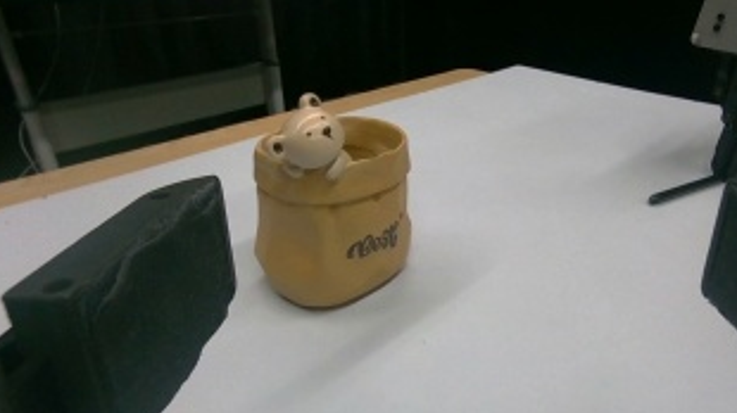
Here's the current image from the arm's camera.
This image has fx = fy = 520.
How wide should I open the fingers to get around the pot seen at (336,224)? (in millimetres) Format: JSON
Answer: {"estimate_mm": 75}
How far would I have to move to get from the bear seen at (307,141) to the pot seen at (336,224) in a straight line? (in millimetres) Format: JSON
Answer: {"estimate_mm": 46}
